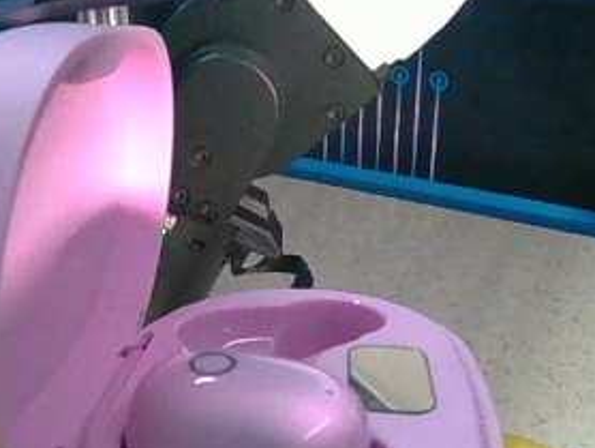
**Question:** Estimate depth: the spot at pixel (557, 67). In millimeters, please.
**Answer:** 691 millimeters.

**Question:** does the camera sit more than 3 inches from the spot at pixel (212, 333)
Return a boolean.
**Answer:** True

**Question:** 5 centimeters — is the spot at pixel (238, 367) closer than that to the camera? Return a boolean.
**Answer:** False

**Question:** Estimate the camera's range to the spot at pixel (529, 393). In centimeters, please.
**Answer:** 49.2 centimeters.

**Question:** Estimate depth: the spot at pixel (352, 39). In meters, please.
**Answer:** 0.242 meters.

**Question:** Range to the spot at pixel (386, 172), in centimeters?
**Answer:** 80.6 centimeters.

